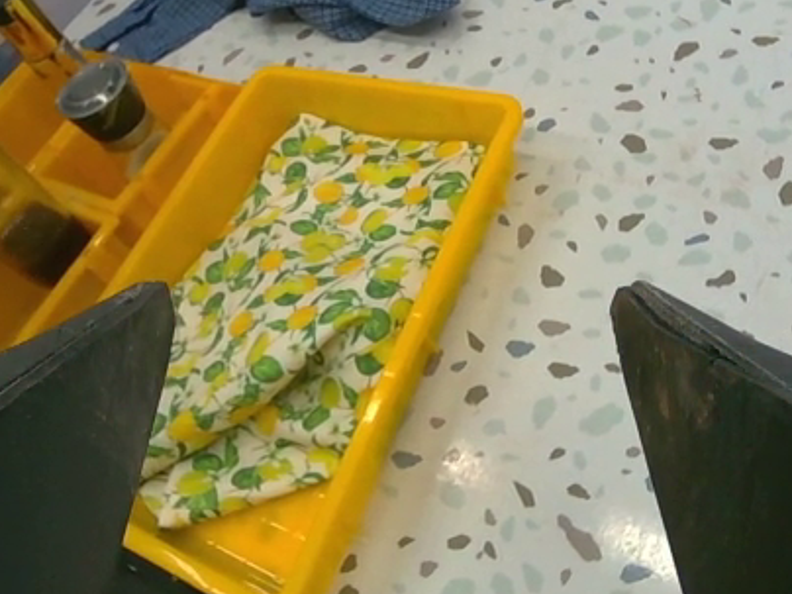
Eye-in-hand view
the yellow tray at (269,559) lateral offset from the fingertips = 0.08 metres left
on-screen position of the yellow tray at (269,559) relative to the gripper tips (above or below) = below
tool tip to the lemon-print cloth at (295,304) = 0.37 metres
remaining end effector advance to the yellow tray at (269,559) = 0.05 metres
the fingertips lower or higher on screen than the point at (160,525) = higher
